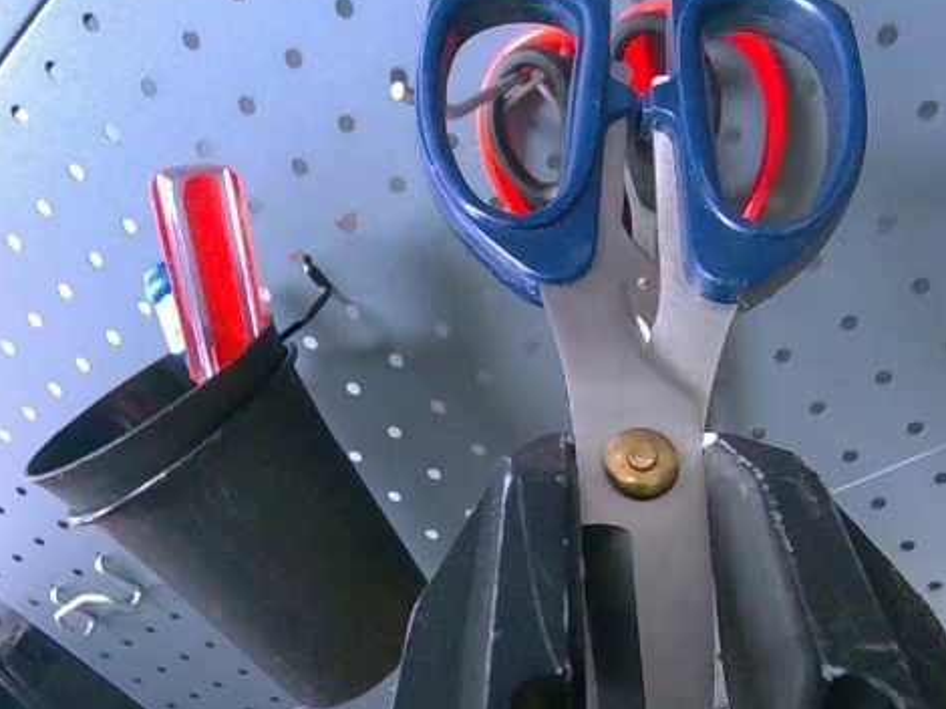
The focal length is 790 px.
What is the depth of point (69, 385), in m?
0.353
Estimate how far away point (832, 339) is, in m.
0.274
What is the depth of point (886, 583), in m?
0.071
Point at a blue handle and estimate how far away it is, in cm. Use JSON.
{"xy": [538, 248], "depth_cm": 10.4}
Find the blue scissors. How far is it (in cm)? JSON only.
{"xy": [641, 359], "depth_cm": 10.1}
